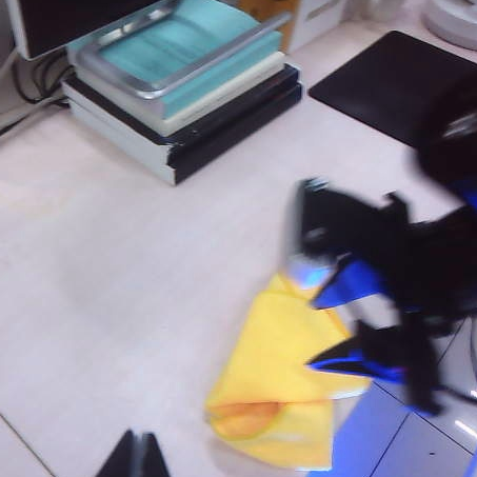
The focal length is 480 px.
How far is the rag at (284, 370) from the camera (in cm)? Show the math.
Physical size ≈ 11.0 cm
Endpoints: (233, 347), (343, 398)
Apparent size = √((343 - 233)² + (398 - 347)²) = 121 px
Distance = focal length · physical size / apparent size = 480 · 11.0 / 121 = 43.6 cm
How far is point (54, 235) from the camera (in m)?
0.56
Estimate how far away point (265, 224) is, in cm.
58.8
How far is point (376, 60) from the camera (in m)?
0.86
